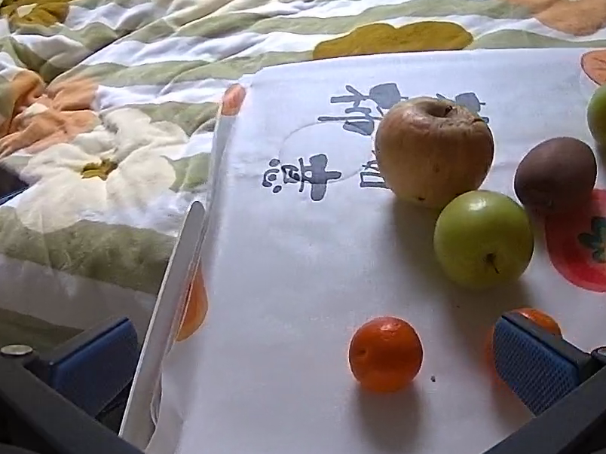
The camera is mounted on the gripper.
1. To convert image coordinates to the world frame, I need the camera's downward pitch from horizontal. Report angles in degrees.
46
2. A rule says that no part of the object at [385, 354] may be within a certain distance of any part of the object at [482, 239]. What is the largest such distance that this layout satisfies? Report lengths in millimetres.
41
